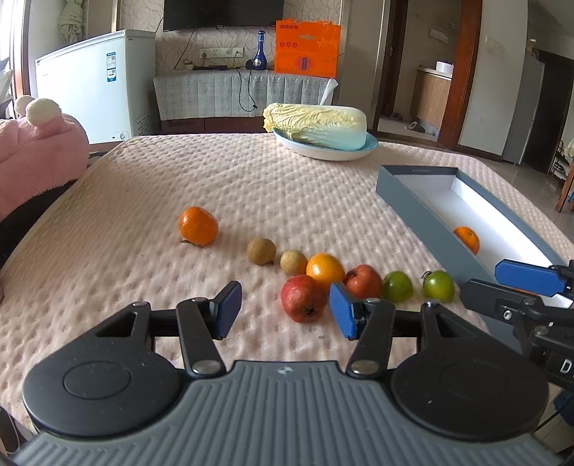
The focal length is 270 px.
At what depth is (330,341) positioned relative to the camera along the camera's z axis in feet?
0.599

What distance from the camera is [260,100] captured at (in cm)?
161.9

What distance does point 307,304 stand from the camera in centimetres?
18.3

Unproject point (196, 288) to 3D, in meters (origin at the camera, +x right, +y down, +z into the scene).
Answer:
(-0.075, 0.053, 0.213)

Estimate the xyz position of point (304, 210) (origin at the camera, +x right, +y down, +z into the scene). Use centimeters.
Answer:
(2.2, -1.7, 32.3)

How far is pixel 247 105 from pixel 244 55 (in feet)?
1.787

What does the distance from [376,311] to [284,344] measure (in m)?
0.106

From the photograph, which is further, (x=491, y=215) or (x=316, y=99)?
(x=316, y=99)

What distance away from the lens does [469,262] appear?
21.1 centimetres

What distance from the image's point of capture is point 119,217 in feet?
0.915

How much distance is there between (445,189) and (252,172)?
0.328 m

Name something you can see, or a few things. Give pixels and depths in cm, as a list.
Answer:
- plate (323, 151): 42.1 cm
- pink quilted cloth (251, 186): 36.0 cm

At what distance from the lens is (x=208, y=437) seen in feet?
0.121

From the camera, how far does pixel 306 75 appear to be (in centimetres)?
155.9

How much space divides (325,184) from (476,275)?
0.241m

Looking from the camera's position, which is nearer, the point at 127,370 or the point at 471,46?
the point at 127,370

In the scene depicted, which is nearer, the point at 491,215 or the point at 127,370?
the point at 127,370

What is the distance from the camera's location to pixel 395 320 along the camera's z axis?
0.095m
